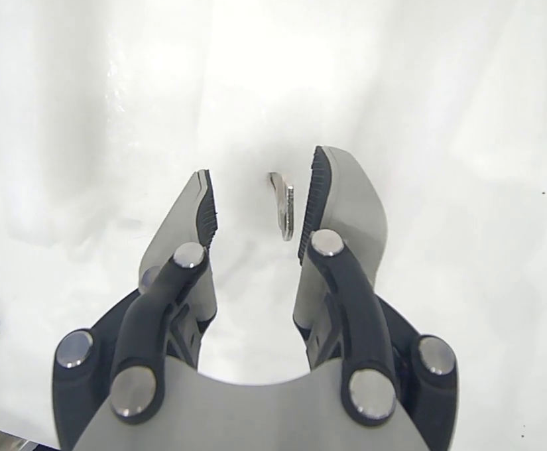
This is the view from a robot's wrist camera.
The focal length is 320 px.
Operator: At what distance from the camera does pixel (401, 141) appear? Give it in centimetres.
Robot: 15.4
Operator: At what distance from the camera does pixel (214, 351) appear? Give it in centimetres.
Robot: 24.7
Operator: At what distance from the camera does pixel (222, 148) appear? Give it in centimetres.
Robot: 14.6
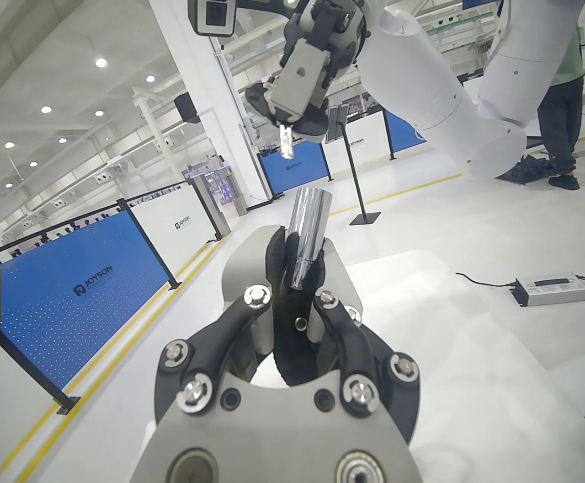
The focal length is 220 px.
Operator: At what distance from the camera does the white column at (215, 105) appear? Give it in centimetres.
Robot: 426.5
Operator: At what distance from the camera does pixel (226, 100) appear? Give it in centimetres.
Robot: 421.2
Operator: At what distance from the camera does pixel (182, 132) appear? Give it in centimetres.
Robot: 502.1
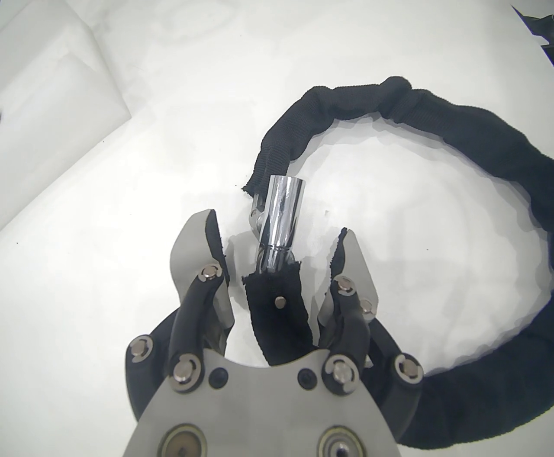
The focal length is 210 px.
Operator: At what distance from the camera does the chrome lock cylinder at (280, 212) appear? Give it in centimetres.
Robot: 10.5
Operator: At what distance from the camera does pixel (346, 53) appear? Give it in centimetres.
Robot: 14.4
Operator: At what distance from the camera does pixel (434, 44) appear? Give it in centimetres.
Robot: 13.3
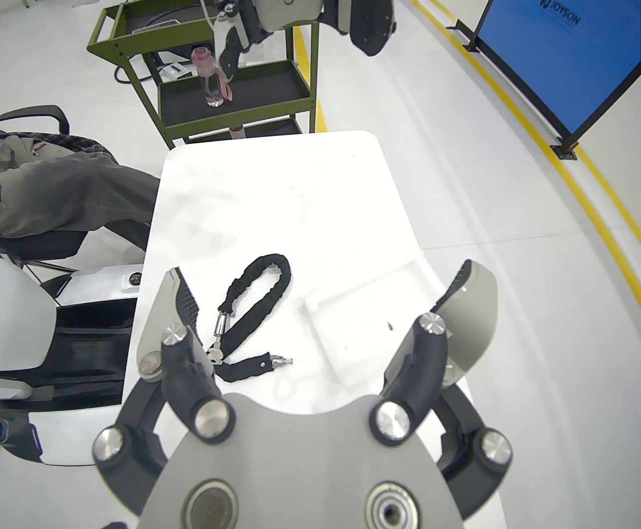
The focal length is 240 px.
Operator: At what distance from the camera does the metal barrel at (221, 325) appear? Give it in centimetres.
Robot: 44.6
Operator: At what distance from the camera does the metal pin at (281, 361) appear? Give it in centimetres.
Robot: 41.5
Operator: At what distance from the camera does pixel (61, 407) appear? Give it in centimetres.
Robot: 61.5
